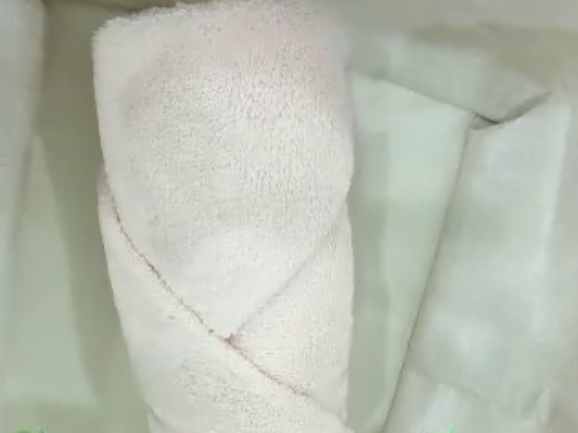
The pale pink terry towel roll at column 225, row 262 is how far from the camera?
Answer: Approximately 18.2cm.
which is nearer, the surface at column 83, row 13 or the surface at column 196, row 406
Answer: Going with the surface at column 196, row 406.
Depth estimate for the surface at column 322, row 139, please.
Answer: That's 18.2cm.
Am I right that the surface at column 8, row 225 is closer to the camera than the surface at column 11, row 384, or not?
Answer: Yes
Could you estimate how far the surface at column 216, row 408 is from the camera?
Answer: I'd estimate 19.4cm.
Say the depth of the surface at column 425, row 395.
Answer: I'd say 28.9cm.
